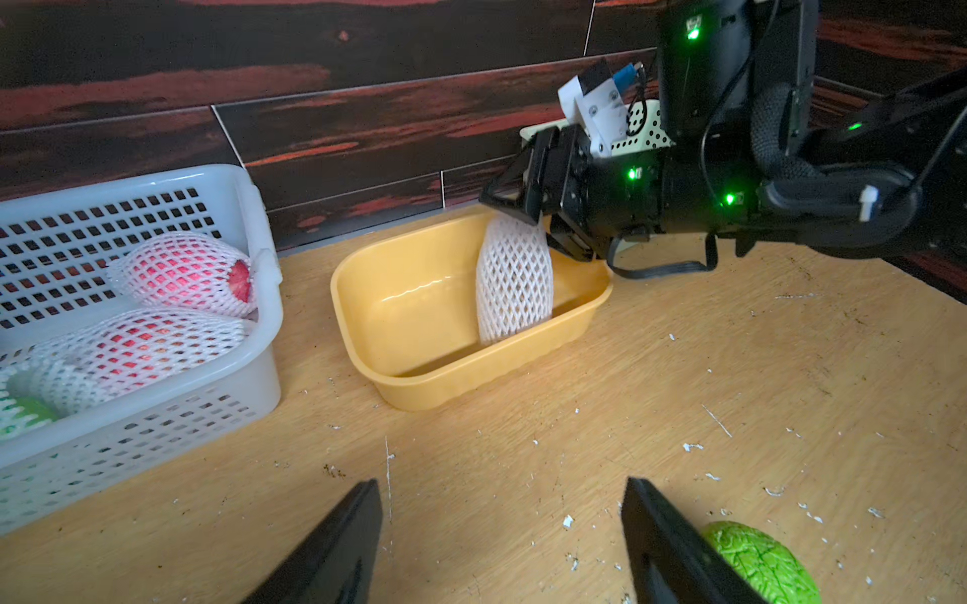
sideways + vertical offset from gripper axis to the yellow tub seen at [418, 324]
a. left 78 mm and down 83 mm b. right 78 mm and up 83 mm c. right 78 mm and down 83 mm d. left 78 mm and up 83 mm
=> a
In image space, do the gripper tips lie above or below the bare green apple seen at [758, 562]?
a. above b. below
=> a
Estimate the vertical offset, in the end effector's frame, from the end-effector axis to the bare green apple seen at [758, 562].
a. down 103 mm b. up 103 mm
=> a
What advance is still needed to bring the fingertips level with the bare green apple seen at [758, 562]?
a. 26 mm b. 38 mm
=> b
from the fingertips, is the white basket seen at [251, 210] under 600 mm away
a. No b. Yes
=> b
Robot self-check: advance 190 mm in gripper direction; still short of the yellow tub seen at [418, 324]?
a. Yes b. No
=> a
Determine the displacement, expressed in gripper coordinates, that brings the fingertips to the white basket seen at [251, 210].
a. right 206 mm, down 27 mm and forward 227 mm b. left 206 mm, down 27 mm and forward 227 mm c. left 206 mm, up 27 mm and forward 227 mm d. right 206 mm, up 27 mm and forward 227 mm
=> c
